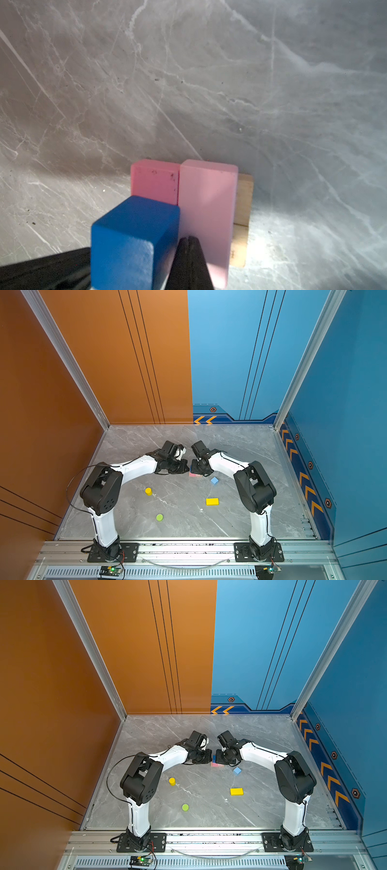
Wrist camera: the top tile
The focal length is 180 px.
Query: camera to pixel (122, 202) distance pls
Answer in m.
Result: Around 0.094 m.
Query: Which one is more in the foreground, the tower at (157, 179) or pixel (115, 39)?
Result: The tower at (157, 179) is the nearer one.
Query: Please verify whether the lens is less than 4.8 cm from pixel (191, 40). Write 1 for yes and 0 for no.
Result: 0
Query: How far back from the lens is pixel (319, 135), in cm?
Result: It's roughly 10.3 cm from the lens.
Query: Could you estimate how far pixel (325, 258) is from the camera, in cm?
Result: Estimated at 11.1 cm.
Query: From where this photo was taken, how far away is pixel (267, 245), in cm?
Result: Roughly 11.9 cm from the viewpoint.
